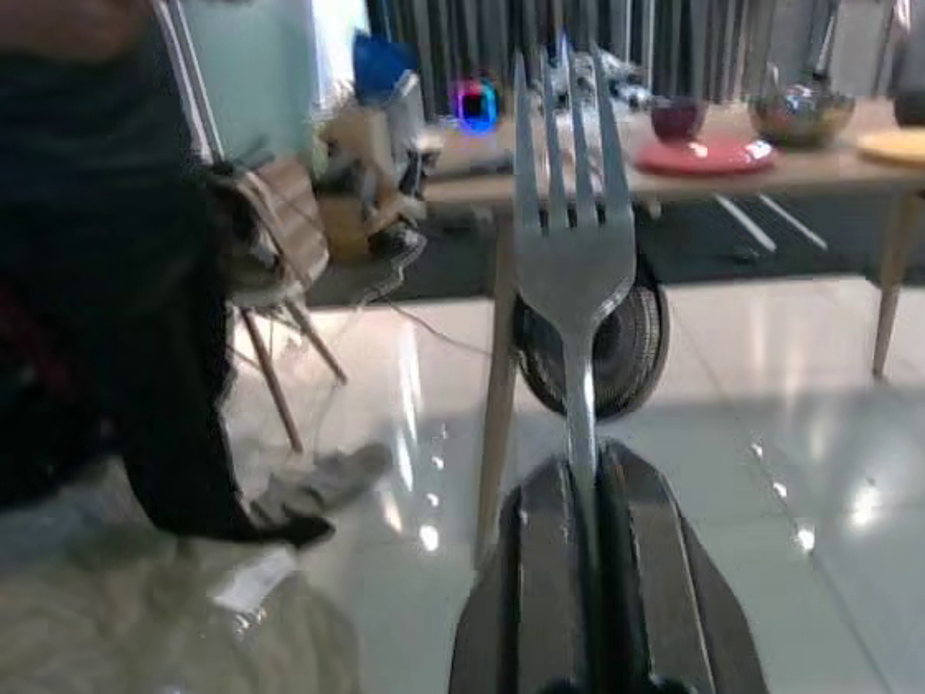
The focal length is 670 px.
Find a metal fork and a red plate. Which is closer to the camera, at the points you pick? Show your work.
Metal fork: at (576, 257), depth ≈ 12.8 cm
Red plate: at (704, 155), depth ≈ 96.2 cm
Depths: 12.8 < 96.2
Closer: metal fork
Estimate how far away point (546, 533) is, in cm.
8.1
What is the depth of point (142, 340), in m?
0.849
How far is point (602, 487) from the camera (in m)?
0.094
